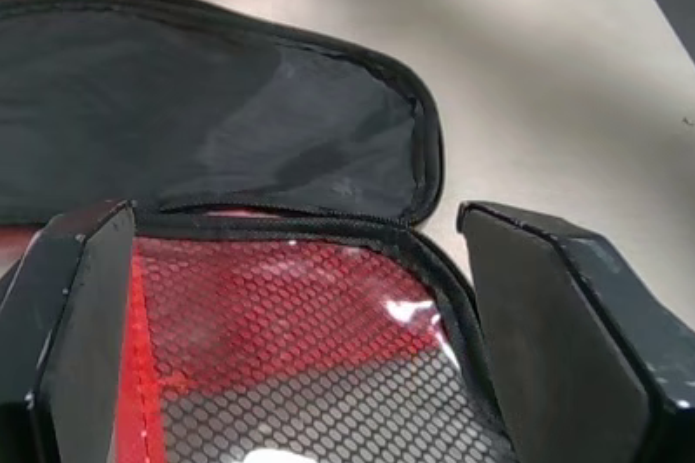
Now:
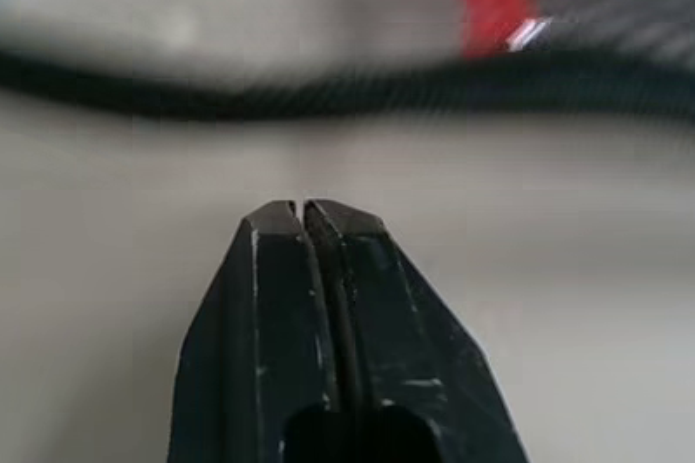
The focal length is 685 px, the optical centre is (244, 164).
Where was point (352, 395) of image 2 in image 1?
on the gripper
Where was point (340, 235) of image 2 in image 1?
on the gripper
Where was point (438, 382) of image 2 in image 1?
on the gripper
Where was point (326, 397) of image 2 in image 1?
on the gripper
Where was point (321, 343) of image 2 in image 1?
on the gripper
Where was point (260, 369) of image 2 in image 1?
on the gripper
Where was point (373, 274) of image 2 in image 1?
on the gripper
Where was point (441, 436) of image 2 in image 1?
on the gripper
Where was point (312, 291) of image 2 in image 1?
on the gripper
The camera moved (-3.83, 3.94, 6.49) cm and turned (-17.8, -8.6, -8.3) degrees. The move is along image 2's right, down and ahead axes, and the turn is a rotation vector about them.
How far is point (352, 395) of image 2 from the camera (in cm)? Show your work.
Same point in image 1: it moves with the camera, so can't triangulate
Depth by eye ≈ 6.1 cm
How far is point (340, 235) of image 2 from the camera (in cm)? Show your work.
Same point in image 1: it moves with the camera, so can't triangulate
Depth by eye ≈ 7.7 cm
